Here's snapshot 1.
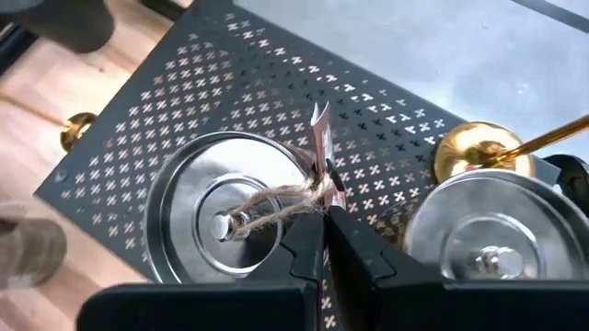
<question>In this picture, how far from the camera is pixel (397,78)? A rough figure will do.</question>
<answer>134 cm</answer>
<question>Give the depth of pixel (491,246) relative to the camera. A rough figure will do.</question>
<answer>12 cm</answer>
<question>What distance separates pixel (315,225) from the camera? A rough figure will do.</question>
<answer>9 cm</answer>
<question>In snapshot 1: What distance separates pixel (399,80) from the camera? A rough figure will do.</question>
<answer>134 cm</answer>
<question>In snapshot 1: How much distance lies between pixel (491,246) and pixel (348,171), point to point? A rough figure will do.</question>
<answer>11 cm</answer>
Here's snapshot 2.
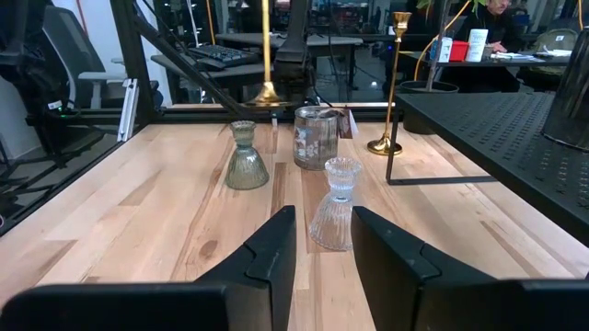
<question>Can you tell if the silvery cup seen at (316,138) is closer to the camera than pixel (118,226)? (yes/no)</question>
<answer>no</answer>
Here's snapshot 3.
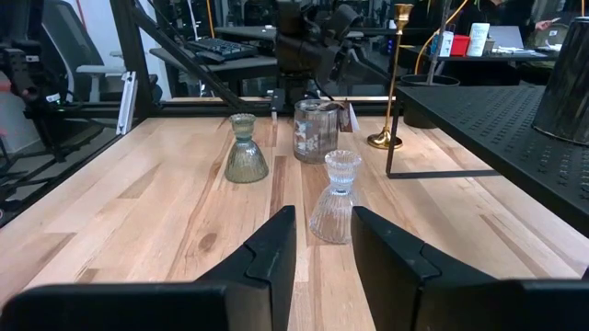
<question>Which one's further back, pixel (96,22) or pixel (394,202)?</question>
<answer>pixel (96,22)</answer>
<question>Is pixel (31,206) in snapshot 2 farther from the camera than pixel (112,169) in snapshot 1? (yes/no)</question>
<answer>yes</answer>
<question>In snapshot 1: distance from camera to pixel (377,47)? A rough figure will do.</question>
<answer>139 cm</answer>
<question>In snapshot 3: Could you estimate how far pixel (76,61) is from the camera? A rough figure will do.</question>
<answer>167 cm</answer>
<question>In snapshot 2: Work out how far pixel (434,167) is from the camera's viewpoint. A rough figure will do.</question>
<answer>52 cm</answer>
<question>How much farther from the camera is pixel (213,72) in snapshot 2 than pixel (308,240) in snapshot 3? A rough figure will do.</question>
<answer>68 cm</answer>
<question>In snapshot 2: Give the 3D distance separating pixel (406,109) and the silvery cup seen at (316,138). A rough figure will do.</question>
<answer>15 cm</answer>
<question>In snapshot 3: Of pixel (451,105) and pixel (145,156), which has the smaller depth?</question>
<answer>pixel (451,105)</answer>
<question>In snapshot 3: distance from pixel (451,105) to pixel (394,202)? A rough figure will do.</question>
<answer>14 cm</answer>
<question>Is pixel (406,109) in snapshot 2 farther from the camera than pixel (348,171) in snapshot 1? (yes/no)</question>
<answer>yes</answer>
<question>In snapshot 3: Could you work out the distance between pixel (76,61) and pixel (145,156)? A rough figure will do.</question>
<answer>160 cm</answer>
